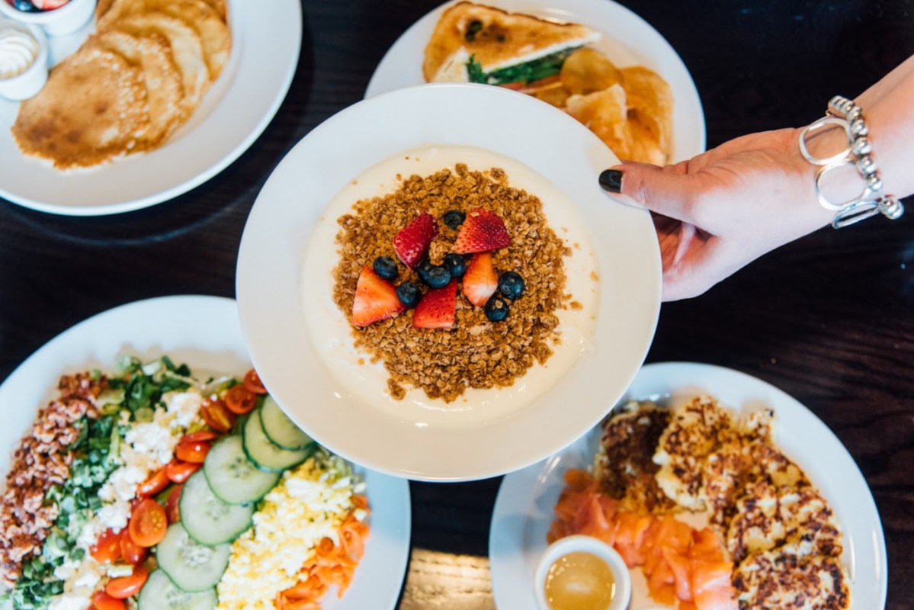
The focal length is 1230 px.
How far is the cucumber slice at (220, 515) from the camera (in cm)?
86.9
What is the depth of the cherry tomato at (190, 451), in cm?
88.9
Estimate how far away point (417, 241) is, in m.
0.80
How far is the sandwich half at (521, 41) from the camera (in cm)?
95.3
